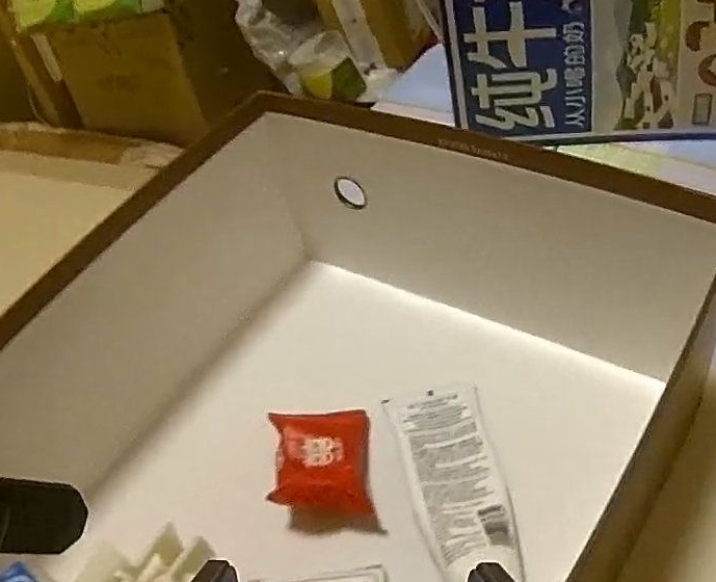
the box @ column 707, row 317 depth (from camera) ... 24.0 cm
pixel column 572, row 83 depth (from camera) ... 47.2 cm
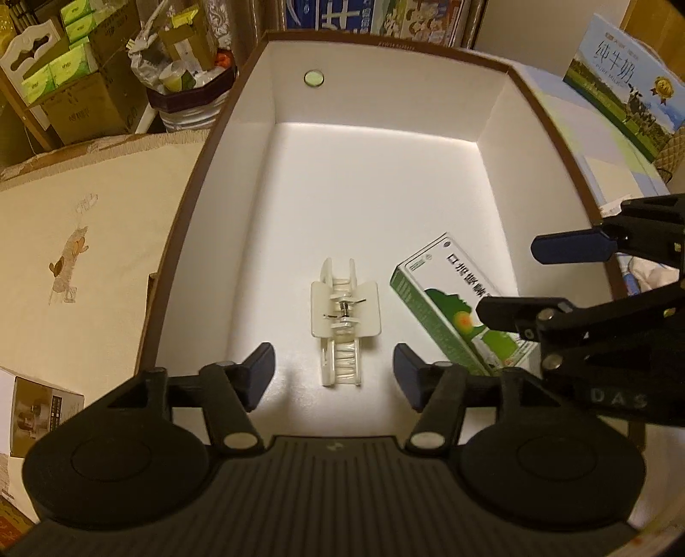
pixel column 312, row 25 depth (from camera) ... 31.9 cm
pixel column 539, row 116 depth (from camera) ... 20.3 cm
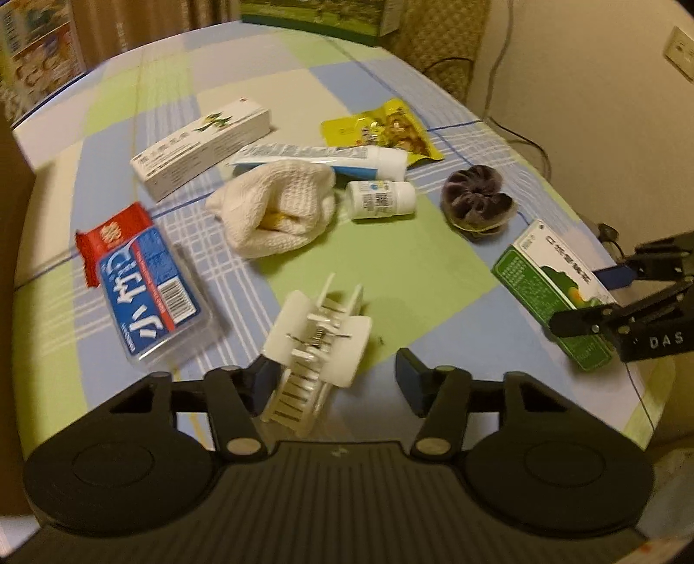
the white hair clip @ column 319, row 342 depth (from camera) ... 13.9 cm
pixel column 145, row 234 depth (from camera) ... 17.6 cm
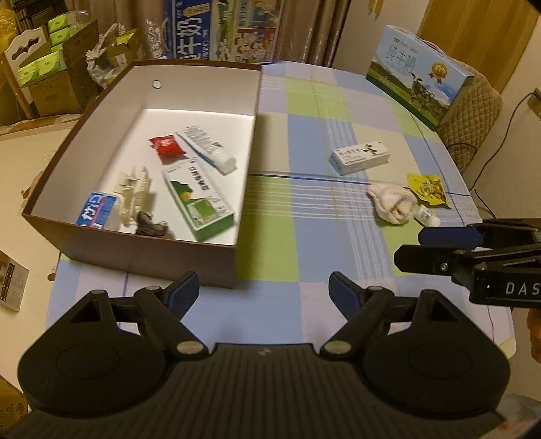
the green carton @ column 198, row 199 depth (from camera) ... 31.3 cm
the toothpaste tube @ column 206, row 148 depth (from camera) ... 37.9 cm
